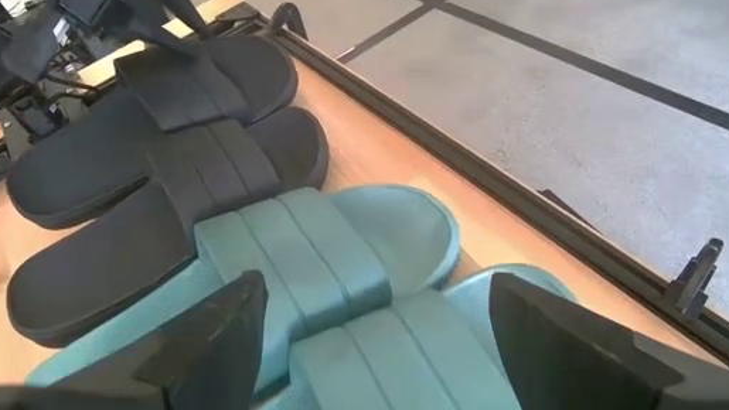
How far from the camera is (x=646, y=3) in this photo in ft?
6.820

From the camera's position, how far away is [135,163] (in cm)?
34.7

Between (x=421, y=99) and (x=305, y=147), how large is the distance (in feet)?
5.545

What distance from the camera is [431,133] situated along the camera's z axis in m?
0.549

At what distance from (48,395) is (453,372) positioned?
171 mm

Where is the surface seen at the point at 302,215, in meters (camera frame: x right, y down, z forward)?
(-0.034, 0.006, 0.251)

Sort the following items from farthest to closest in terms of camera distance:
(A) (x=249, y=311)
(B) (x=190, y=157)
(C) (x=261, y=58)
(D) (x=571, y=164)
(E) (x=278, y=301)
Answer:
1. (D) (x=571, y=164)
2. (C) (x=261, y=58)
3. (B) (x=190, y=157)
4. (E) (x=278, y=301)
5. (A) (x=249, y=311)

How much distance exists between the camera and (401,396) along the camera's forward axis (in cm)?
18.1

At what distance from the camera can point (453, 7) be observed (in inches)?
91.17

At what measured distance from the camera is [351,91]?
2.056 feet

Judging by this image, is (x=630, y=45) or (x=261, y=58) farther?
(x=630, y=45)

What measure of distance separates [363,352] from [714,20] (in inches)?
92.91

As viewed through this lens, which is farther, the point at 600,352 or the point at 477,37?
the point at 477,37

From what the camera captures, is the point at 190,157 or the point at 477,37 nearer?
the point at 190,157

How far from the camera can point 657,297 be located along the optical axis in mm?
385

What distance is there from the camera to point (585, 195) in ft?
4.995

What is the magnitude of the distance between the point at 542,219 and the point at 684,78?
172.3cm

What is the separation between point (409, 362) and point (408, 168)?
36.2 cm

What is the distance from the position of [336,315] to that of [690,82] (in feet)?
6.586

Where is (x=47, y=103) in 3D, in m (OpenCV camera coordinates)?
(-0.476, -0.152, 0.672)

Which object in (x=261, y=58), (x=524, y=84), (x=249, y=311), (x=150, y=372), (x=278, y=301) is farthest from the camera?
(x=524, y=84)

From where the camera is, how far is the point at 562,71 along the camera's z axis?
1.909 meters

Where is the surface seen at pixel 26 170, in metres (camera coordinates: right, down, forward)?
(-0.265, -0.027, 0.348)
